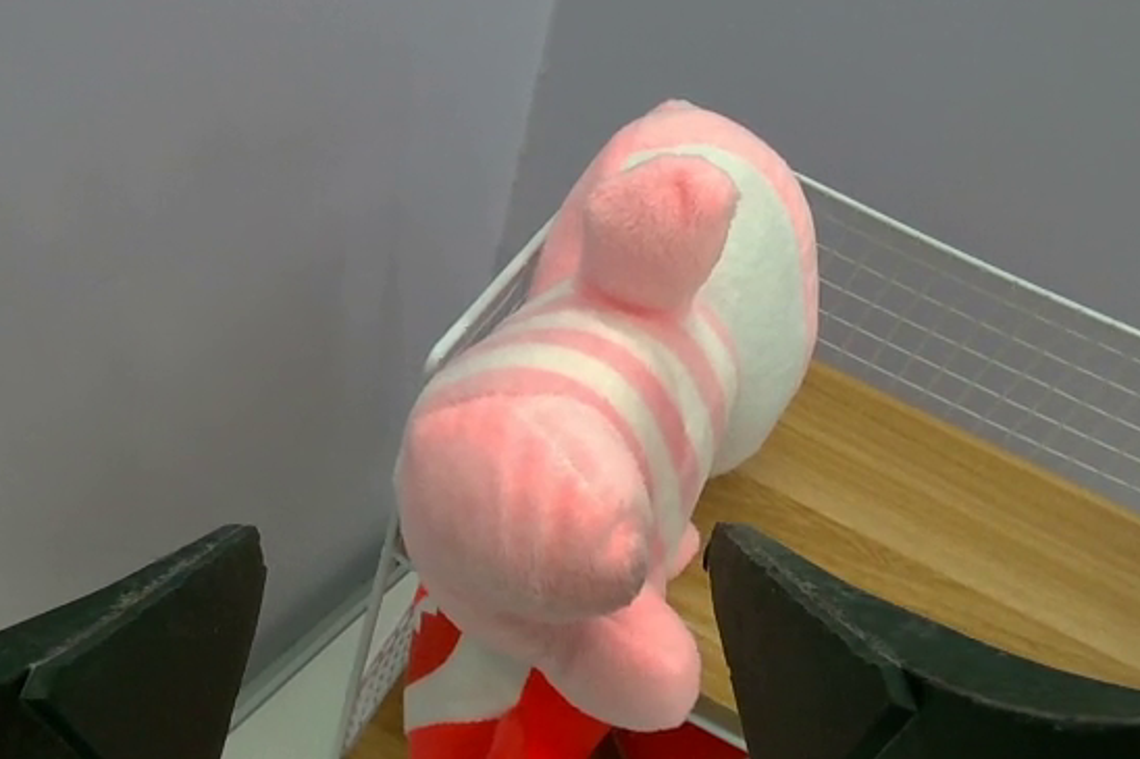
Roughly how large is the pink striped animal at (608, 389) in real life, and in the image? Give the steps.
True size ≈ 15.0 cm
Edge pixels: (518, 660), (703, 110)
Size in the image = √((703 - 518)² + (660 - 110)²) = 580 px
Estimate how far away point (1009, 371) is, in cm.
32.8
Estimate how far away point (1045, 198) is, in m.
0.41
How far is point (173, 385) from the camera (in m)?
0.38
